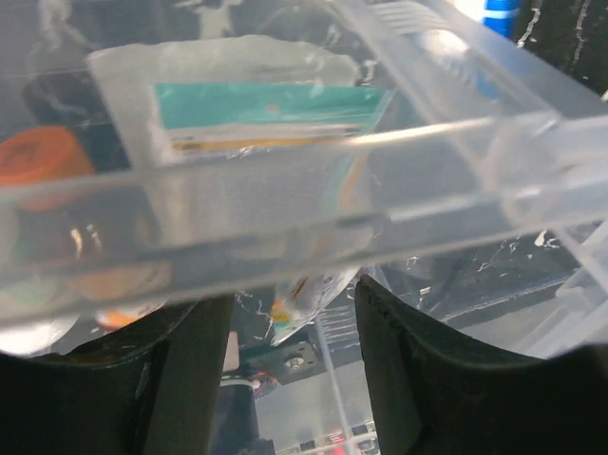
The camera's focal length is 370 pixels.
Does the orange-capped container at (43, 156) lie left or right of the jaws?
Left.
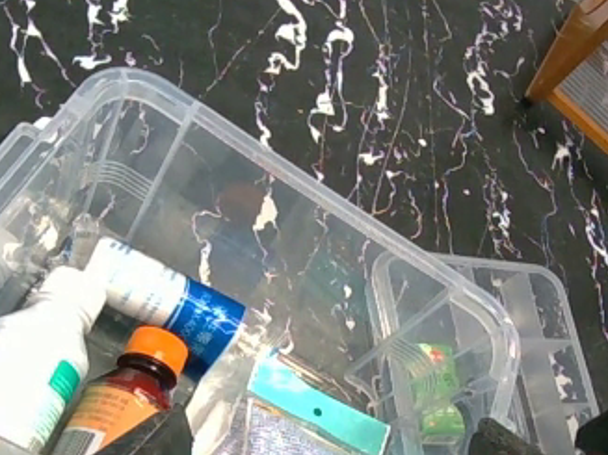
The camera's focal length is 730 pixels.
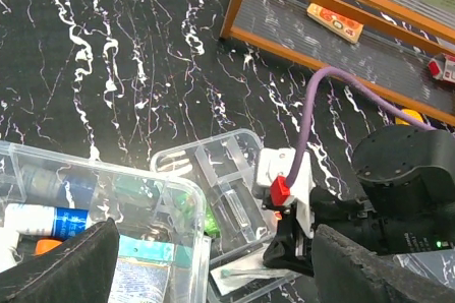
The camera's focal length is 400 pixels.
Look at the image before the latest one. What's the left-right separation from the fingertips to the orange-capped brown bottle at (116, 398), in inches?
Left by 3.7 inches.
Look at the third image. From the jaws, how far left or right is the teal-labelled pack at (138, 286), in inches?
Left by 3.0 inches.
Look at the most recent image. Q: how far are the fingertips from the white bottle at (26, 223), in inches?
12.6 inches.
